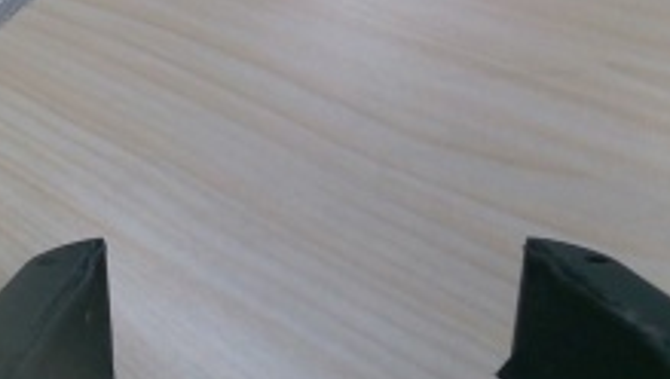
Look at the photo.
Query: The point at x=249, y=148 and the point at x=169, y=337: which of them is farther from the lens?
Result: It would be the point at x=249, y=148.
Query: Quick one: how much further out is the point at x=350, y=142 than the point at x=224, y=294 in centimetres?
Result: Roughly 3.2 centimetres.
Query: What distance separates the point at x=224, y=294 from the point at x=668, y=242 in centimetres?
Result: Roughly 11.9 centimetres.
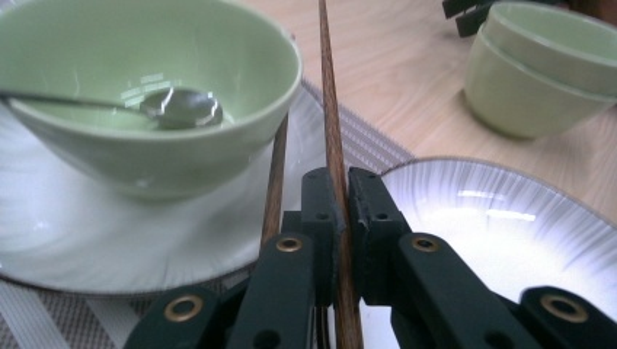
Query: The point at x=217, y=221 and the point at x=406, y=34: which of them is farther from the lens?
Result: It would be the point at x=406, y=34.
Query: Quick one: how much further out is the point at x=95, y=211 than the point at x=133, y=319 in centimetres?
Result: Roughly 2.7 centimetres.
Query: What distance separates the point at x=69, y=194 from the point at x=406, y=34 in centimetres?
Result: Roughly 38.9 centimetres.
